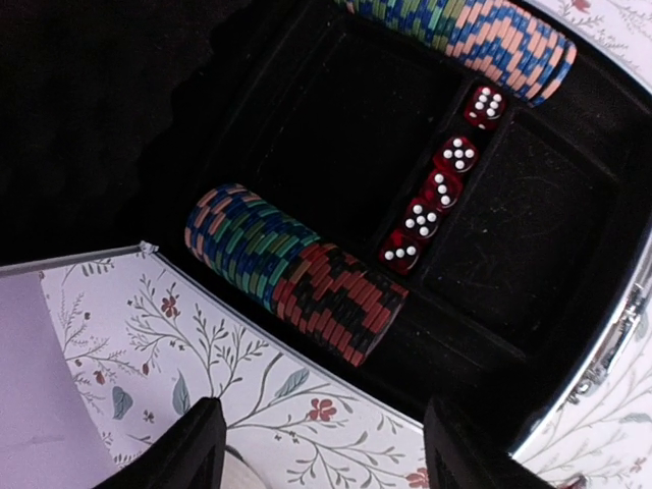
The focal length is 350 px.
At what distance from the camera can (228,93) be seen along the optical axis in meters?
0.140

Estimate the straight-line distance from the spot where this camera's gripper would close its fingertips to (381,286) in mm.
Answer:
57

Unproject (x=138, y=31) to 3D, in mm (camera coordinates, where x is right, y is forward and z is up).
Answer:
(-59, 87, 67)

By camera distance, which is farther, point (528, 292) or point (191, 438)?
point (528, 292)

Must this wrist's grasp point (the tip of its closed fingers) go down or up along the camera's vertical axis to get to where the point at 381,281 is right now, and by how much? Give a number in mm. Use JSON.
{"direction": "up", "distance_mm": 35}

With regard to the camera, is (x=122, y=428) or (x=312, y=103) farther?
(x=122, y=428)

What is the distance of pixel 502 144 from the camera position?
14.9cm

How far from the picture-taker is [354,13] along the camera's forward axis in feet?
0.481

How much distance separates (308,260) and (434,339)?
0.249 ft

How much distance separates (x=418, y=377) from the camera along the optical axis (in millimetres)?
157

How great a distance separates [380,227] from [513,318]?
0.082 m

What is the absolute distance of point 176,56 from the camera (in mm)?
114

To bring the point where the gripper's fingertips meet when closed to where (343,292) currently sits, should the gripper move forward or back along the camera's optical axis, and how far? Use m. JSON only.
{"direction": "forward", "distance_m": 0.036}

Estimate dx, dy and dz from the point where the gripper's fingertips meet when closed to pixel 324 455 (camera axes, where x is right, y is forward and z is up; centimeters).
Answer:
(0.0, 8.2, -7.4)

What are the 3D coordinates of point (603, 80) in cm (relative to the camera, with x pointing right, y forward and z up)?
(13.9, 12.1, 7.9)

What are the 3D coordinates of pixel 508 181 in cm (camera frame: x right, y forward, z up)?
(8.9, 14.9, 2.8)

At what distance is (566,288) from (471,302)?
2.00 inches

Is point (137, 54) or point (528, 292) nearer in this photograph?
point (137, 54)

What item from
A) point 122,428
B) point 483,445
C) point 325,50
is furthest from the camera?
point 122,428

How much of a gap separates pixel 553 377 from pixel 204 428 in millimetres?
142

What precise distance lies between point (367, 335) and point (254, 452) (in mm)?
126

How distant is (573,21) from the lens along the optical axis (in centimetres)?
14.2

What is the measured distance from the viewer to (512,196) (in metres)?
0.149

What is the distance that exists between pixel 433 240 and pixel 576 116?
0.102 meters

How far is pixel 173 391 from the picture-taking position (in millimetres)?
194

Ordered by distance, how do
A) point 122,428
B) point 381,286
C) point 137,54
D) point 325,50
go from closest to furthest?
point 137,54
point 381,286
point 325,50
point 122,428

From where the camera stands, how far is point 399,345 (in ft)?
0.531
